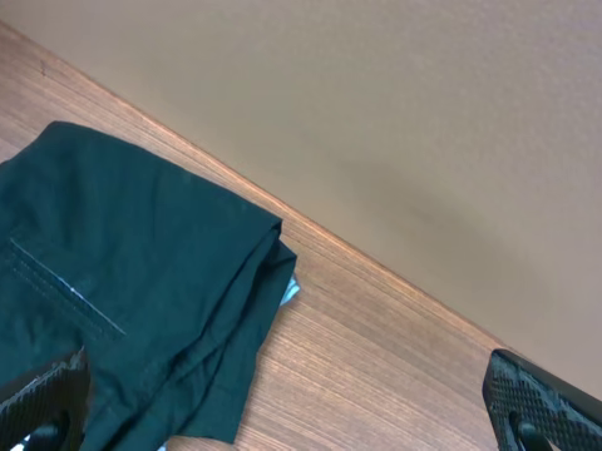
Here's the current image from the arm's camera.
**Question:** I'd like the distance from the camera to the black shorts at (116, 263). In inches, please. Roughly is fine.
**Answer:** 14 inches

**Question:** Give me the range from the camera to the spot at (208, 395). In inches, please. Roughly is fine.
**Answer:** 14 inches

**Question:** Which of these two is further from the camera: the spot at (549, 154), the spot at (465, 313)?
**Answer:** the spot at (465, 313)

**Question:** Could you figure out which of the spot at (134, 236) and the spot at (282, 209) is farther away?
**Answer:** the spot at (282, 209)

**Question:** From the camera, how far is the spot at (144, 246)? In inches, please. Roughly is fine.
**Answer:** 15 inches

